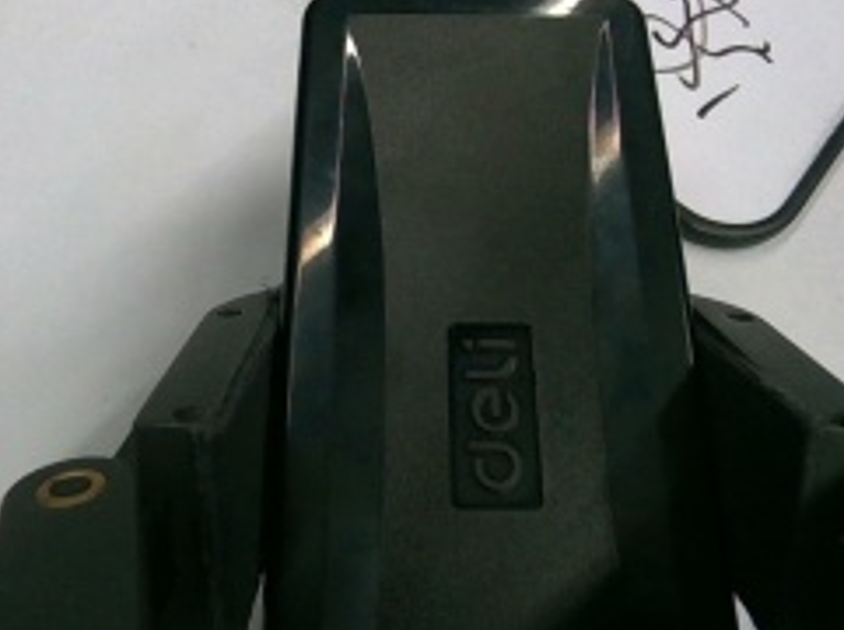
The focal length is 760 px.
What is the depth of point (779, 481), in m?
0.069
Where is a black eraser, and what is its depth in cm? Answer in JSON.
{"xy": [481, 355], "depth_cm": 8.1}
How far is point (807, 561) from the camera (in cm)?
6.8
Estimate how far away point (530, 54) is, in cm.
9.3
